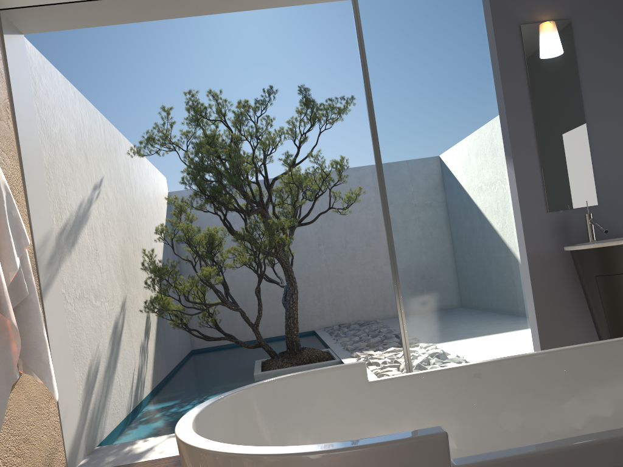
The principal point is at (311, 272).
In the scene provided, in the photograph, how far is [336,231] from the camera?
9.52m

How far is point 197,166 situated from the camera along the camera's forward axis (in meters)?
5.15

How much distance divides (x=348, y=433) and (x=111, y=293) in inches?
146

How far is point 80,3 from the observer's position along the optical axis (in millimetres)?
3493

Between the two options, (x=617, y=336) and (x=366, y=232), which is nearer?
(x=617, y=336)

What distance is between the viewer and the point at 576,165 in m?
3.63

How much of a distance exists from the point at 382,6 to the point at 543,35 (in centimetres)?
109

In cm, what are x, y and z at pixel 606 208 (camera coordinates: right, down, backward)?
(201, -44, -365)

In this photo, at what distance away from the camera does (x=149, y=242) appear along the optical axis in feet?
23.3

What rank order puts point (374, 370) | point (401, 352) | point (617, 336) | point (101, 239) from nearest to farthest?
point (617, 336), point (101, 239), point (374, 370), point (401, 352)

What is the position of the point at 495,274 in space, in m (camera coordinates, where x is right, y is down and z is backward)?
(1.27, 0.01, -3.70)

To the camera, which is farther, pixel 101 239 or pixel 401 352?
pixel 401 352

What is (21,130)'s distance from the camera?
3497 millimetres

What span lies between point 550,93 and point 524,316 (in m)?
1.52

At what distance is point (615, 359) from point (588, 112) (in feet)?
7.54

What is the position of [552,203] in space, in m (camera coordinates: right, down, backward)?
(1.61, -0.46, -3.61)

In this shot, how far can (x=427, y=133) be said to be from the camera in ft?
12.0

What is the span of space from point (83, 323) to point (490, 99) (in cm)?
340

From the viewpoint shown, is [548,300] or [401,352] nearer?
[548,300]

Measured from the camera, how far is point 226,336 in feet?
21.9

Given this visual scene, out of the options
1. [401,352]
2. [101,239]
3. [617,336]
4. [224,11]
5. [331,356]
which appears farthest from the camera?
[331,356]

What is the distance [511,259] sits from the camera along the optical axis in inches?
146

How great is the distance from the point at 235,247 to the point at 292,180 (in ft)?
6.59
